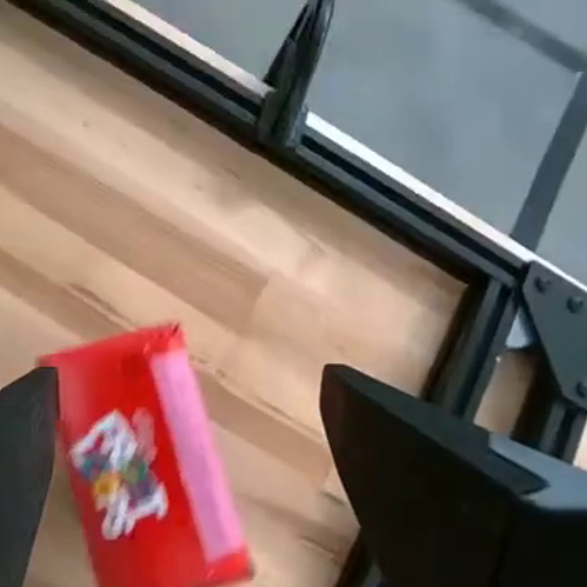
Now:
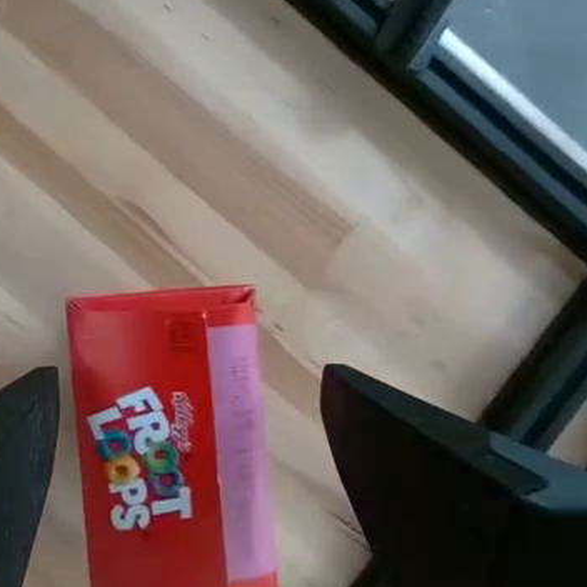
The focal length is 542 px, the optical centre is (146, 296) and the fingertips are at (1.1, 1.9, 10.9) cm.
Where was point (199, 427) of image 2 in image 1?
[160, 436]
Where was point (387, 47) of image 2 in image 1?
[267, 132]
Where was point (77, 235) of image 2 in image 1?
[33, 319]
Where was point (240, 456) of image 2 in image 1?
[197, 453]
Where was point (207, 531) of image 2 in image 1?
[182, 522]
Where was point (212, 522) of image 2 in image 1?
[185, 515]
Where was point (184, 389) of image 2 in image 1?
[143, 405]
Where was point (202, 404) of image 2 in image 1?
[158, 418]
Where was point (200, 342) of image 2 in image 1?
[148, 370]
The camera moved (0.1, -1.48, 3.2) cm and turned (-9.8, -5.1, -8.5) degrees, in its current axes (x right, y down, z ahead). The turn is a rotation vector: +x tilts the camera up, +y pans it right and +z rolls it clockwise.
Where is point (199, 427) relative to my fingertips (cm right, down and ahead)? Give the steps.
Match in image 1: (160, 436)
Lens distortion: small
With the camera's turn undone = (160, 436) rotated by (9.8, 5.1, 8.5) degrees = (194, 345)
Parallax in y = 345 - 427 = -82 px
Pixels from centre = 345 - 296 = 49 px
Depth = (focal length × move down - pixels from centre × move ahead) / parallax = (542 × (-1.48) - 49 × 3.2) / (-82) = (-802.16 - 156.8) / (-82) = -958.96 / (-82) = 11.7 cm
Right of the camera = (x - centre x) × depth / focal length = (199 - 146) × 11.7 / 542 = 1.1 cm
Down from the camera = (y - centre y) × depth / focal length = (427 - 296) × 11.7 / 542 = 2.8 cm
From the fingertips = (right, down, depth) - fingertips = (1.1, 2.8, 11.7) - (1.1, 1.9, 10.9) = (0.0, 0.9, 0.8) cm
Between the fingers? maybe
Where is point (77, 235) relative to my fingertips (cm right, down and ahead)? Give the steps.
Match in image 1: (33, 319)
Lens distortion: small
With the camera's turn undone = (33, 319) rotated by (9.8, 5.1, 8.5) degrees = (86, 213)
Parallax in y = 213 - 235 = -22 px
Pixels from centre = 213 - 296 = -83 px
Depth = (focal length × move down - pixels from centre × move ahead) / parallax = (542 × (-1.48) - (-83) × 3.2) / (-22) = (-802.16 - (-265.6)) / (-22) = -536.56 / (-22) = 24.4 cm
Right of the camera = (x - centre x) × depth / focal length = (77 - 146) × 24.4 / 542 = -3.1 cm
Down from the camera = (y - centre y) × depth / focal length = (235 - 296) × 24.4 / 542 = -2.7 cm
From the fingertips = (right, down, depth) - fingertips = (-3.1, -2.7, 24.4) - (1.1, 1.9, 10.9) = (-4.2, -4.6, 13.5) cm
Between the fingers? no
